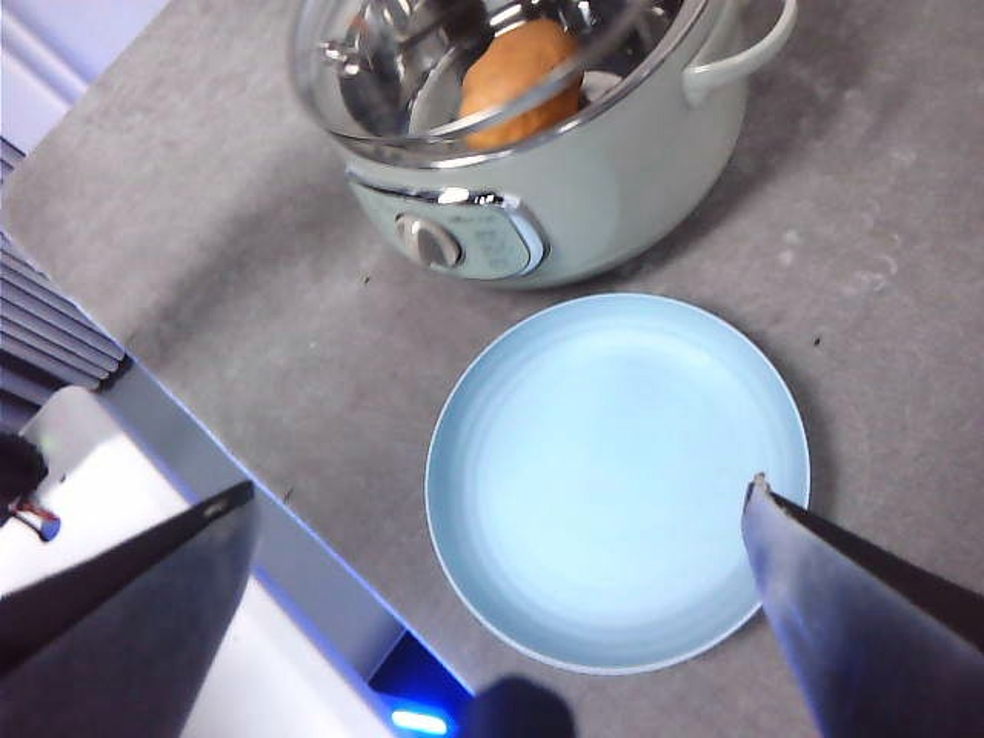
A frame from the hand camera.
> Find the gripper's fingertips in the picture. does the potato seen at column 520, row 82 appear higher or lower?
Higher.
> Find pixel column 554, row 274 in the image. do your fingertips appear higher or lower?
Lower.
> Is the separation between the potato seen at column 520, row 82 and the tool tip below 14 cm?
No.
